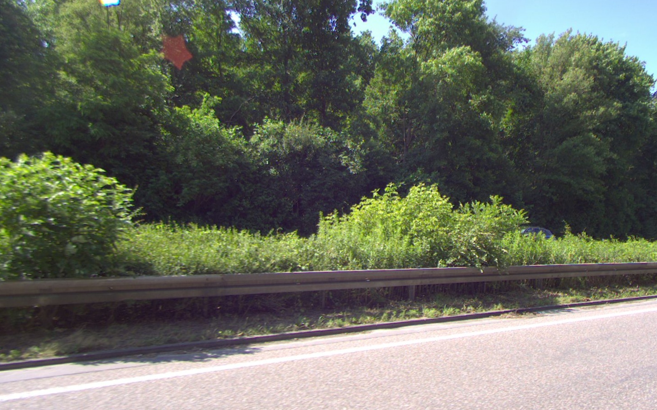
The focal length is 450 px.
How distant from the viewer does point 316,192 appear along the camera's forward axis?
2578 centimetres

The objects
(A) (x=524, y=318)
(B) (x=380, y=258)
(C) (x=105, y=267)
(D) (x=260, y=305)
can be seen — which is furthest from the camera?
(B) (x=380, y=258)

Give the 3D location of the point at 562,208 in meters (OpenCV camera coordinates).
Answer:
(20.95, 0.36, 39.73)

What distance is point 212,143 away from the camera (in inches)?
894

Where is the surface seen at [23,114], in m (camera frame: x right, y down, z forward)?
(-14.25, -4.04, 21.38)

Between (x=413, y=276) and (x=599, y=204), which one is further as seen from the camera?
(x=599, y=204)

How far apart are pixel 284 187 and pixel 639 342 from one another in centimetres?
2030

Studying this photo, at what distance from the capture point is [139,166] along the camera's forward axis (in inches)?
875

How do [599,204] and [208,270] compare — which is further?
[599,204]

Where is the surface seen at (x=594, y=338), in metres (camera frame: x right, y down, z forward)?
(3.88, 1.87, 6.34)

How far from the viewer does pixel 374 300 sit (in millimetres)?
8065

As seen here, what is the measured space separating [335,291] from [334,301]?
830 millimetres

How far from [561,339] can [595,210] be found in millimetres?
40132

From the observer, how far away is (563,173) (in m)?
37.2

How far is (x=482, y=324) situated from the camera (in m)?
7.14

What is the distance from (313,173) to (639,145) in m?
39.2

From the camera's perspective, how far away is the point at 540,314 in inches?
321

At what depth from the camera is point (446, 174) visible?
1263 inches

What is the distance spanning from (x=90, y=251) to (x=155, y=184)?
680 inches

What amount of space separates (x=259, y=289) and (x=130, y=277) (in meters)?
1.81

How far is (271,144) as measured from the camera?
25.7m

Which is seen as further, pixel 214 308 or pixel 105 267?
pixel 214 308

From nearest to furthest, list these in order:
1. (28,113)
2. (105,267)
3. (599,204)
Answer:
(105,267) < (28,113) < (599,204)
